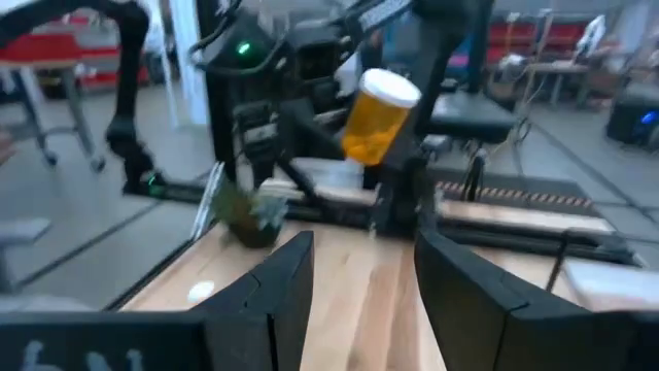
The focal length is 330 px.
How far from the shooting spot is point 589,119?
16.361 ft

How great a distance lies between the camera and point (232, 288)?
0.221ft

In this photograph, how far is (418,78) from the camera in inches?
21.11

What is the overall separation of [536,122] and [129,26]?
17.419ft

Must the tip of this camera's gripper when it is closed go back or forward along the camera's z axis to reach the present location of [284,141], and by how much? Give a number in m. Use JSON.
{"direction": "forward", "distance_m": 0.222}

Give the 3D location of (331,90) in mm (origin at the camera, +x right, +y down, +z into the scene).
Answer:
(-4, -102, 352)

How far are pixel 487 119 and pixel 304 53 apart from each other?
0.767 meters

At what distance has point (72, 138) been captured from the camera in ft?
11.887

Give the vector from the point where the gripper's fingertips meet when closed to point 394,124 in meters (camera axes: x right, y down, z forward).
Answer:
(0.040, -0.071, 0.169)

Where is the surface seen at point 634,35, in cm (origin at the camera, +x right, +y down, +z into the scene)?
(368.7, -186.1, 406.2)

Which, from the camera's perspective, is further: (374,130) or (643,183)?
(643,183)

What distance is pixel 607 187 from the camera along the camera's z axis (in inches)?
113.20

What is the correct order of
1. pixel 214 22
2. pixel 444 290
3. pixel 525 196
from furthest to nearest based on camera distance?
pixel 525 196 > pixel 214 22 > pixel 444 290

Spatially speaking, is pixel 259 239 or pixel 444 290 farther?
pixel 259 239

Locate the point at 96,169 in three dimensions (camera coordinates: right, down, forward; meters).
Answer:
(-2.094, -0.155, 2.900)

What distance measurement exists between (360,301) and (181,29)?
4.222m

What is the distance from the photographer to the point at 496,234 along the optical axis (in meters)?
0.617

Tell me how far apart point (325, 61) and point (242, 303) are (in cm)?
31.4

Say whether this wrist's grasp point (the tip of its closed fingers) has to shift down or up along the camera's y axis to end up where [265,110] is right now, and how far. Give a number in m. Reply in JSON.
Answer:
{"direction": "up", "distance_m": 0.092}

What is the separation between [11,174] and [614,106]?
6097 mm

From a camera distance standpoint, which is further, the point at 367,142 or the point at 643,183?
the point at 643,183

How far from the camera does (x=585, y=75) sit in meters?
4.479

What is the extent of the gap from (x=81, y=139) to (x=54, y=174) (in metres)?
0.381

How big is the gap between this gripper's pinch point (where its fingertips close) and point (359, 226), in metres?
0.541

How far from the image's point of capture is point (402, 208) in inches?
24.38

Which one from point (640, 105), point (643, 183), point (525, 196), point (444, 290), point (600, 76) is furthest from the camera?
point (600, 76)

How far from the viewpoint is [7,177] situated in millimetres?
2731
